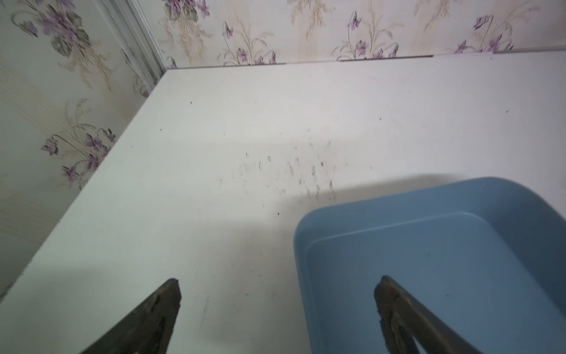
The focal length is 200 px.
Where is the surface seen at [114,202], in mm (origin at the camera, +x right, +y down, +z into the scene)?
(-188, 30, 227)

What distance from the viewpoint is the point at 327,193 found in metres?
0.21

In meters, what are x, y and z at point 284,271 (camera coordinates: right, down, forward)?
(0.004, 0.078, 0.170)

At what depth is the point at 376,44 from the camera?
0.38 metres

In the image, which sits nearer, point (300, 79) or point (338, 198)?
point (338, 198)

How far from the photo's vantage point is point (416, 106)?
0.28 meters

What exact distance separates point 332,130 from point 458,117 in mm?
164

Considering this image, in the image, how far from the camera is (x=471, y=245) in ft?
0.55

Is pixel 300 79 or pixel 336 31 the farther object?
pixel 336 31

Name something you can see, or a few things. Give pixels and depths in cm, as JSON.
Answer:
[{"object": "blue-grey tray", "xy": [429, 245], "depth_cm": 17.0}]

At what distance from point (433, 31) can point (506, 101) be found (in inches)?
7.04

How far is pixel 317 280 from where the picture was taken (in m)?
0.16

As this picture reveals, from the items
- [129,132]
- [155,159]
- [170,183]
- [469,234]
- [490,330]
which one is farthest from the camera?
[129,132]

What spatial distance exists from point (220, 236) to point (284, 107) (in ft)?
0.65

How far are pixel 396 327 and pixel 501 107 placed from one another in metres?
0.33

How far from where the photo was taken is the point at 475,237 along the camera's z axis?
17.0 centimetres

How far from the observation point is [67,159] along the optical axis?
0.943 feet

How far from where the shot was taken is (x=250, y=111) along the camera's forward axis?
30.2cm
